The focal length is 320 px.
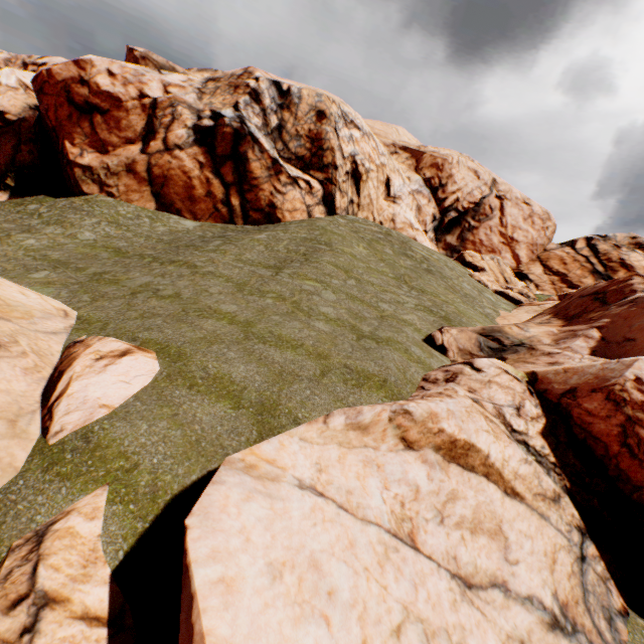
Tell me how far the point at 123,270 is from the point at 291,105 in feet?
77.4

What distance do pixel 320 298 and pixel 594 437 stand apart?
10798 mm

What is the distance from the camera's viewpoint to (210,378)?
861 centimetres

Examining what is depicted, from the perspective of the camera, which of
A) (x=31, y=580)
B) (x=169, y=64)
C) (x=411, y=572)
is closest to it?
(x=31, y=580)

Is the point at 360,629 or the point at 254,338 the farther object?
the point at 254,338

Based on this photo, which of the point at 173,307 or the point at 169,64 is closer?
the point at 173,307

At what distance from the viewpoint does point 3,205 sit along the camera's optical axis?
23672 millimetres

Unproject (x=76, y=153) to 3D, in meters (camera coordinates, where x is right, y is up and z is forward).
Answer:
(-20.11, 13.83, 26.42)

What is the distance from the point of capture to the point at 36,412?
6812mm

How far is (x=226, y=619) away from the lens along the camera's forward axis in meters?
3.41

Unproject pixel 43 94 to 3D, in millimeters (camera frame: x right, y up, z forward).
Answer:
(-22614, 18525, 26172)

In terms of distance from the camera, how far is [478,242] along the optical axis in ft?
168

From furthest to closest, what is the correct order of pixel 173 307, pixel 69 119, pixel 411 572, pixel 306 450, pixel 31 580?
pixel 69 119 > pixel 173 307 > pixel 306 450 > pixel 411 572 > pixel 31 580

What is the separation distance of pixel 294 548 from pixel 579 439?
8.17m

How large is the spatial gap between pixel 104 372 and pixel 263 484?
17.1 ft

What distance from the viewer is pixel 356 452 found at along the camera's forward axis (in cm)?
674

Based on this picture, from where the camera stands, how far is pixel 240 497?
15.8ft

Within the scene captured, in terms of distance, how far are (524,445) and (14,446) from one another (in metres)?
11.0

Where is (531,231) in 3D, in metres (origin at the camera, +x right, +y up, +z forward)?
(34.15, 14.66, 52.41)

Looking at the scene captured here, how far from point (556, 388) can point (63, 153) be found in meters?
37.1

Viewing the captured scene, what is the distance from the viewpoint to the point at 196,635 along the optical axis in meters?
3.27

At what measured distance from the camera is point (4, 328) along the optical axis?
8.55m

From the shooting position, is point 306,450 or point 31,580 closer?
point 31,580
